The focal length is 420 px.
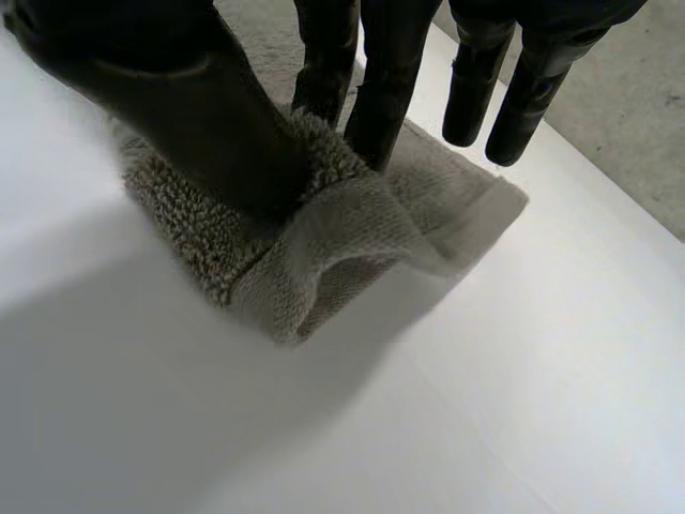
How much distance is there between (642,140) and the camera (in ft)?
1.73

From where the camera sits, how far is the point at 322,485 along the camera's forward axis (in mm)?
198

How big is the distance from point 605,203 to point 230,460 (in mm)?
478

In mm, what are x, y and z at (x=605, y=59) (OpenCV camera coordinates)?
(332, -242, 519)

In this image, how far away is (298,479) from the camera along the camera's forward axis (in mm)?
196

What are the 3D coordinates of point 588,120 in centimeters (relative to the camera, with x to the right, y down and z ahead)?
(32.9, -17.6, 55.1)

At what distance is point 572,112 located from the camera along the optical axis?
1.831 feet

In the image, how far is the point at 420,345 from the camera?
253 mm

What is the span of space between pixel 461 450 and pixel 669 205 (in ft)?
1.63

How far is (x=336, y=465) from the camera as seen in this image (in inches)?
8.09

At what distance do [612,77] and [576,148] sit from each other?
9.2 cm

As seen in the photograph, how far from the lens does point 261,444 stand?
0.20 m

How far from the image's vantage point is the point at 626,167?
54.6 cm
